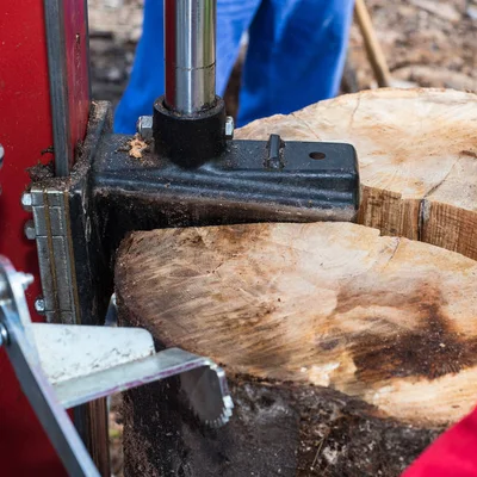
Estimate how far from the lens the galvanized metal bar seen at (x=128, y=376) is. Roughly 174.5 cm.
